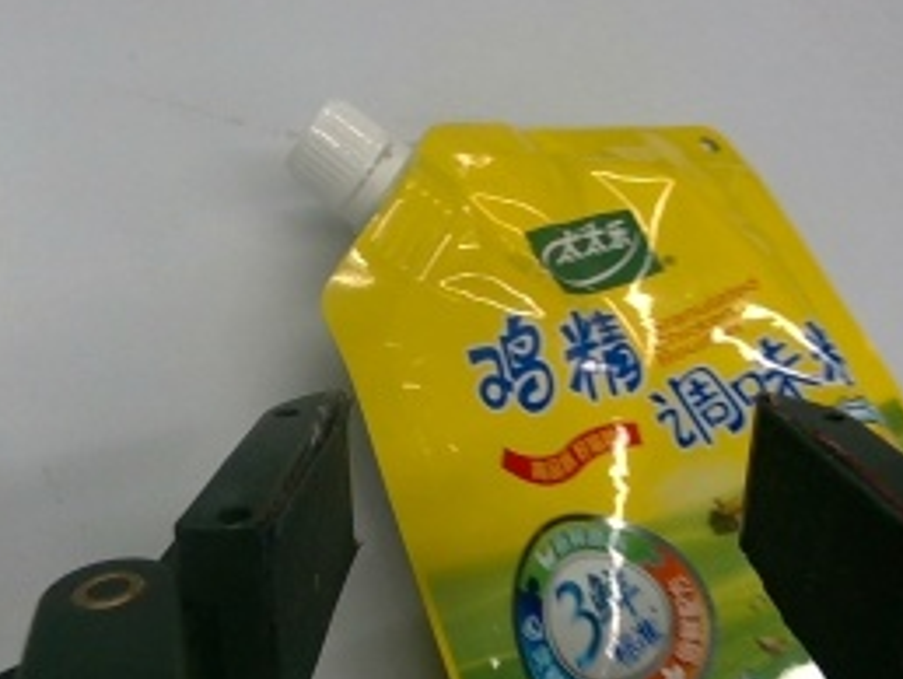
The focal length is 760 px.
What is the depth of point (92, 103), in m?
0.173
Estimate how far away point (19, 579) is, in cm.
13.2
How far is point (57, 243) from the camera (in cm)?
15.8
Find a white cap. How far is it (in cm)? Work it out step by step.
Location: (344, 159)
Opposite edges: (322, 194), (375, 124)
Size in pixels = √((375 − 322)² + (194 − 124)²) = 88 px
True size ≈ 2.0 cm
Depth = focal length × true size ÷ size in pixels = 760 × 2.0 ÷ 88 = 17.3 cm
